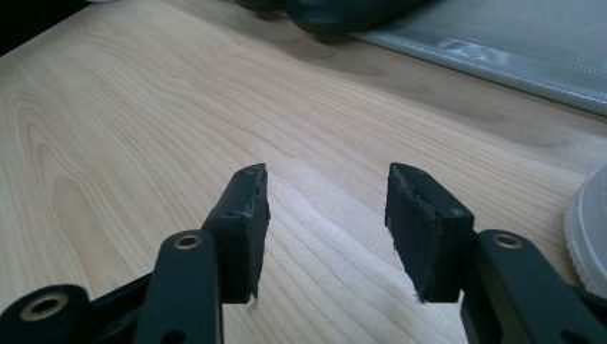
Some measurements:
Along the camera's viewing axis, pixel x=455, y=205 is 75 millimetres out.
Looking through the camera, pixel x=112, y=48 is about 360 millimetres away.
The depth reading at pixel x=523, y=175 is 160 millimetres.
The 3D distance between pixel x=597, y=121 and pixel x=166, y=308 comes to 222 millimetres.
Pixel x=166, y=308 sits 52 millimetres from the camera.
